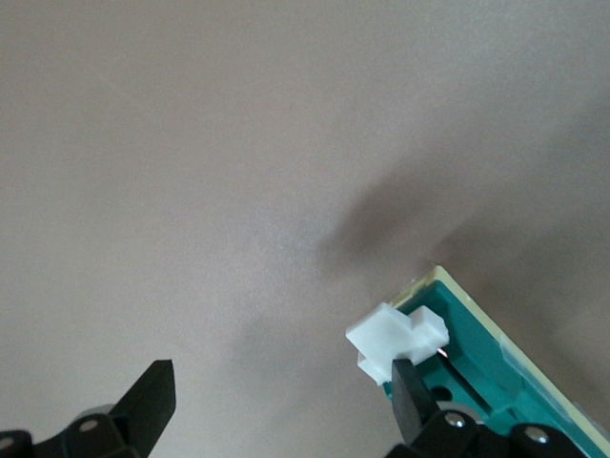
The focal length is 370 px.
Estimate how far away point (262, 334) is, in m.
0.229
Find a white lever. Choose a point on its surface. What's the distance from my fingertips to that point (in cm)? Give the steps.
Where the fingertips would meet: pixel (283, 365), depth ≈ 16.4 cm
White lever: pixel (396, 338), depth ≈ 14.5 cm
Ahead = object depth - fingertip depth = 14.5 - 16.4 = -1.9 cm
Right of the fingertips ≈ 4.6 cm
Down from the fingertips ≈ -1.7 cm
Total distance = √(ahead² + right² + down²) = √((-1.9)² + 4.6² + (-1.7)²) = 5.3 cm
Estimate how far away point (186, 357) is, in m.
0.261
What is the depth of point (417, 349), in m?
0.143
